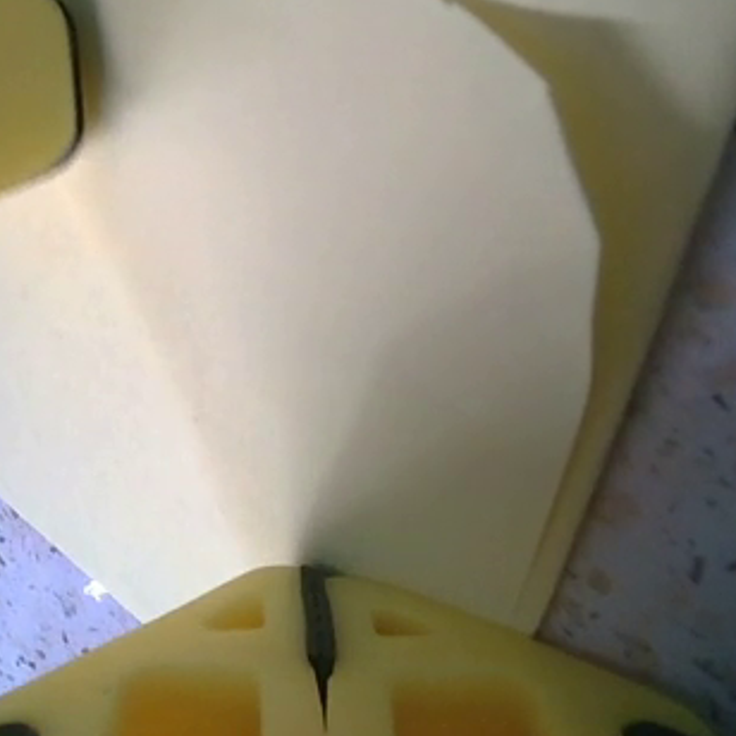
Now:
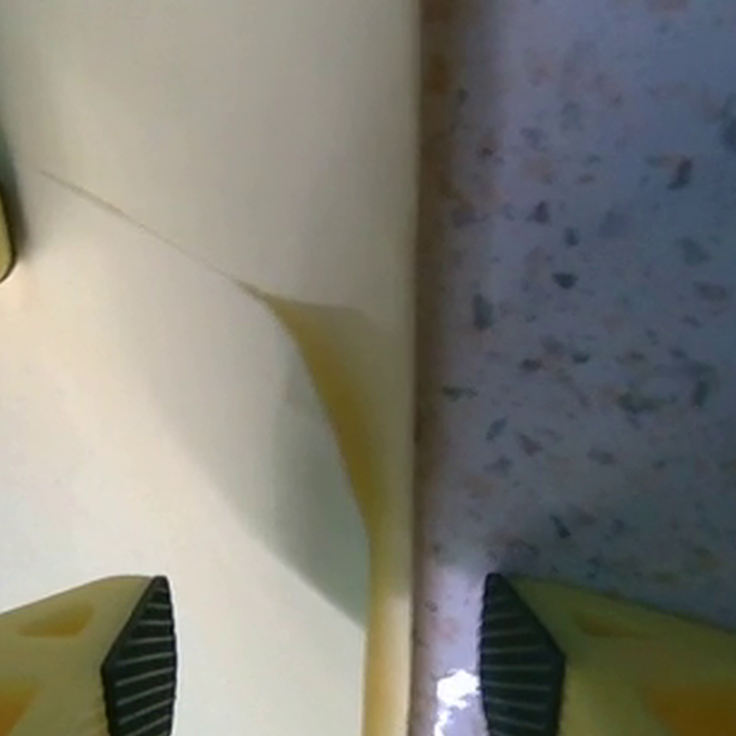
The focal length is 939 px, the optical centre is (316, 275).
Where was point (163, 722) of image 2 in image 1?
on the gripper
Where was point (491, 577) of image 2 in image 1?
on the gripper
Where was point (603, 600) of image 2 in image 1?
on the gripper
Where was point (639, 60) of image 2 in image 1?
out of view
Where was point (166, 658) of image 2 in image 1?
on the gripper
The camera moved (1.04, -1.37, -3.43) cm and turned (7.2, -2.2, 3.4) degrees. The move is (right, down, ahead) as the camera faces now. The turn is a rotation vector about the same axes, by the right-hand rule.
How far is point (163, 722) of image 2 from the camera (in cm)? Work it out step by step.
In image 1: it moves with the camera, so can't triangulate
Depth by eye ≈ 8.9 cm
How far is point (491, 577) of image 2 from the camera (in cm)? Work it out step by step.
In image 1: it moves with the camera, so can't triangulate
Depth by eye ≈ 8.9 cm
